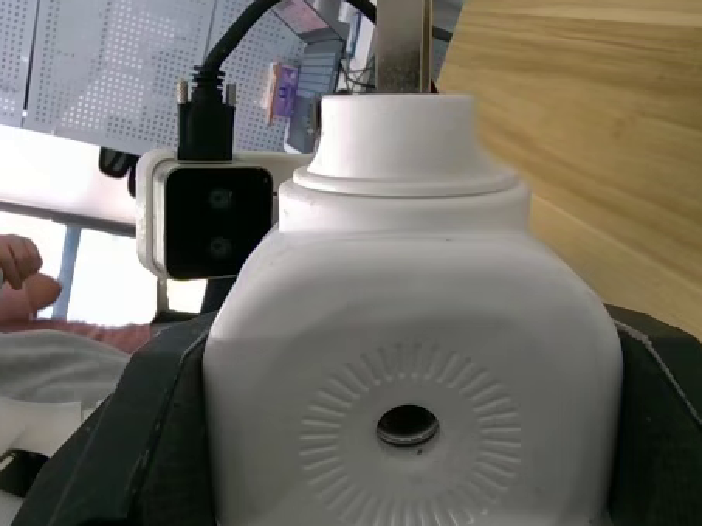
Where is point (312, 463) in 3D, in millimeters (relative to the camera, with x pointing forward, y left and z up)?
(82, 5, -27)

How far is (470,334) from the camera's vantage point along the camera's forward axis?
76 millimetres

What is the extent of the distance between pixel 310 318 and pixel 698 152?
1.176 feet

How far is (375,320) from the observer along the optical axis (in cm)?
7.5

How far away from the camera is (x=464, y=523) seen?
0.085 m

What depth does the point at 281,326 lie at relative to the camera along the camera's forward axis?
0.249ft

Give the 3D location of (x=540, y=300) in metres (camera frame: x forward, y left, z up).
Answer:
(0.075, -0.024, -0.005)

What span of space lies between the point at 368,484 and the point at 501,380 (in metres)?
0.024

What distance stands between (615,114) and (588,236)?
87mm

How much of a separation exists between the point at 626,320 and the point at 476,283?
1.06 inches

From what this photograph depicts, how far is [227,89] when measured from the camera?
0.221 metres

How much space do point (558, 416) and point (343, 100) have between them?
0.050 meters

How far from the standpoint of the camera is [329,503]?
0.084m

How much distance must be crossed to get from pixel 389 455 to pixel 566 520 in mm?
26

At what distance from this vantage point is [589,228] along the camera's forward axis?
17.02 inches

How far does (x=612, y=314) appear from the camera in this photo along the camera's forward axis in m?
0.089

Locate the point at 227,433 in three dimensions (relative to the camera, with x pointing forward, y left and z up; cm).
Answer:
(8.0, 1.6, -2.3)

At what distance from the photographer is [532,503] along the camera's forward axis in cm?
8.3
